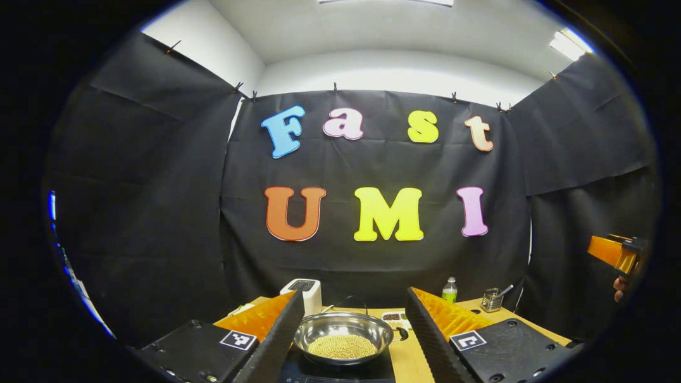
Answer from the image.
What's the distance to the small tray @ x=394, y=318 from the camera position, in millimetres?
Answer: The small tray @ x=394, y=318 is at a depth of 612 millimetres.
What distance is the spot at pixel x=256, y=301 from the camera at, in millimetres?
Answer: The distance from the camera to the spot at pixel x=256, y=301 is 722 millimetres.
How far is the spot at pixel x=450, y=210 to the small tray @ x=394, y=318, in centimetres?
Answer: A straight line from the spot at pixel x=450, y=210 to the small tray @ x=394, y=318 would be 64.5 centimetres long.
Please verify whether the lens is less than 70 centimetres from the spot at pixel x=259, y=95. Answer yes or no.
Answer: no
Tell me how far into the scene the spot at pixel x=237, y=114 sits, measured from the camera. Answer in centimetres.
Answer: The spot at pixel x=237, y=114 appears at a camera distance of 113.9 centimetres.
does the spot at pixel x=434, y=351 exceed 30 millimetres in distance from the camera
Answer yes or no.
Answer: yes
